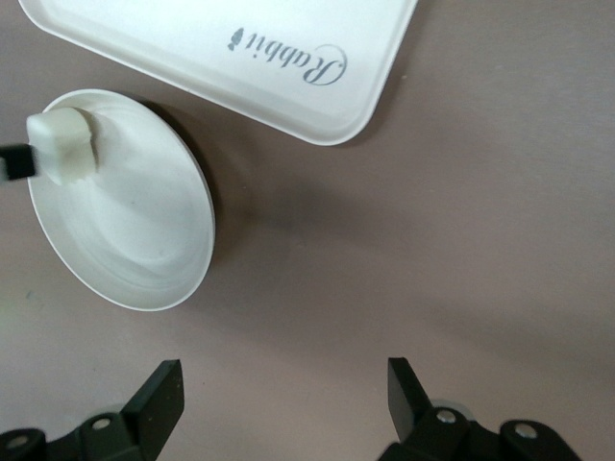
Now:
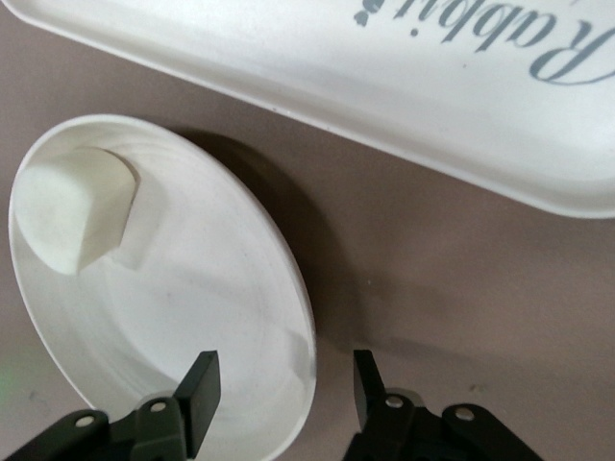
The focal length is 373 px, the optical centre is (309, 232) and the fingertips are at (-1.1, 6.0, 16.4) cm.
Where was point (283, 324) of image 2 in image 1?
[200, 214]
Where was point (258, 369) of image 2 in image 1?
[187, 246]
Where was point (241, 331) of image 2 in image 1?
[177, 223]
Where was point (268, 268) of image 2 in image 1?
[191, 181]
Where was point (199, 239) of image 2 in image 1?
[149, 165]
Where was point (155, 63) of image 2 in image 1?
[124, 61]
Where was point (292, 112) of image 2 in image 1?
[199, 93]
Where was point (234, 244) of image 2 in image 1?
[171, 167]
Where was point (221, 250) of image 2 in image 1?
[163, 171]
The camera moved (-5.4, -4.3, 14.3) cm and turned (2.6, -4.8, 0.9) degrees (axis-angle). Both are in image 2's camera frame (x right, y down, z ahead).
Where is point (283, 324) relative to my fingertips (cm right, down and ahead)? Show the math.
In image 1: (200, 214)
Lens distortion: small
Without the rotation = (200, 214) rotated by (-2.6, 4.8, -0.9) degrees = (233, 233)
Shift in y = 233 - 324 = -91 px
Pixels from centre = 233 - 232 = 1 px
Depth = (focal length * move down - pixels from centre * move ahead) / shift = (373 * (-4.3) - 1 * 14.3) / (-91) = (-1603.9 - 14.3) / (-91) = -1618.2 / (-91) = 17.8 cm
Right of the camera = (x - centre x) * depth / focal length = (283 - 309) * 17.8 / 373 = -1.2 cm
Down from the camera = (y - centre y) * depth / focal length = (324 - 232) * 17.8 / 373 = 4.4 cm
Offset = (right, down, depth) - fingertips = (-1.2, 4.4, 17.8) - (-1.1, 6.0, 16.4) = (-0.1, -1.6, 1.4) cm
Would closing now pinch that exact spot? maybe
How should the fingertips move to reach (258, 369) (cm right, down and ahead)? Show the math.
In image 1: (187, 246)
Lens distortion: small
Without the rotation = (187, 246) rotated by (-2.6, 4.8, -0.9) degrees = (221, 264)
Shift in y = 264 - 369 = -105 px
Pixels from centre = 264 - 232 = 32 px
Depth = (focal length * move down - pixels from centre * move ahead) / shift = (373 * (-4.3) - 32 * 14.3) / (-105) = (-1603.9 - 457.6) / (-105) = -2061.5 / (-105) = 19.6 cm
Right of the camera = (x - centre x) * depth / focal length = (258 - 309) * 19.6 / 373 = -2.7 cm
Down from the camera = (y - centre y) * depth / focal length = (369 - 232) * 19.6 / 373 = 7.2 cm
Offset = (right, down, depth) - fingertips = (-2.7, 7.2, 19.6) - (-1.1, 6.0, 16.4) = (-1.6, 1.2, 3.2) cm
Would closing now pinch that exact spot? no
